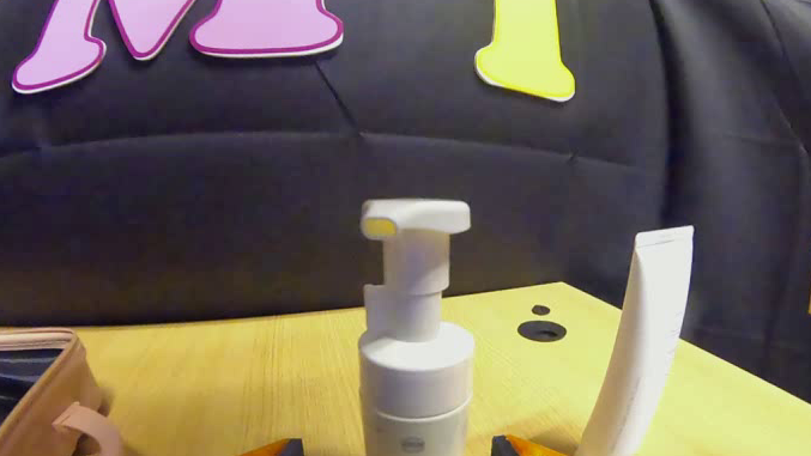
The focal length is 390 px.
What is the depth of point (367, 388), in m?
0.127
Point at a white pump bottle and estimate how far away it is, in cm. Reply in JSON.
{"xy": [415, 347], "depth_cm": 12.2}
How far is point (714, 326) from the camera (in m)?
0.493
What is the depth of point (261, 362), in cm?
33.9
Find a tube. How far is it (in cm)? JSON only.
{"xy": [665, 245], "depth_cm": 14.2}
